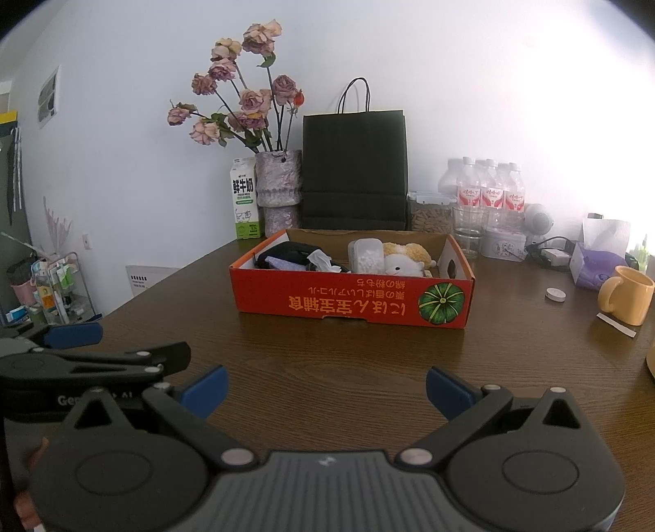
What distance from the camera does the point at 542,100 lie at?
52.4cm

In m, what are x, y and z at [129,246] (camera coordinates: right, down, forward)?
(-0.917, -0.226, 1.174)

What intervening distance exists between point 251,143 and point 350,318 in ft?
1.844

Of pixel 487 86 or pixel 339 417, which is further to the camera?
pixel 487 86

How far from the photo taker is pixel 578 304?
40.9cm

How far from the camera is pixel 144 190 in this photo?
3.356 feet

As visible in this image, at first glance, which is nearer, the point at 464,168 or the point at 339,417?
the point at 339,417

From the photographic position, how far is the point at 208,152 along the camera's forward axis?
0.878m

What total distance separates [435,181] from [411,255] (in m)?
0.350

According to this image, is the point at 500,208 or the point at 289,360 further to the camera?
the point at 500,208

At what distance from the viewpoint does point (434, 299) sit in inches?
14.32

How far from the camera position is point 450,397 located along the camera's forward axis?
0.346 ft

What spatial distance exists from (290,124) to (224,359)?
70.1 centimetres

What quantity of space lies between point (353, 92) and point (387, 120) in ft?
0.599

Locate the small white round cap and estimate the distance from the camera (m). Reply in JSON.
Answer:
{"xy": [555, 294], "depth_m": 0.434}

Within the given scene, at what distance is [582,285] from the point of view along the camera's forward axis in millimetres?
468

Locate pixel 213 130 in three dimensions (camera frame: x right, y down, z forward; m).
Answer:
(-0.283, -0.407, 0.636)

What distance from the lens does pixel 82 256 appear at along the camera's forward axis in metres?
1.355
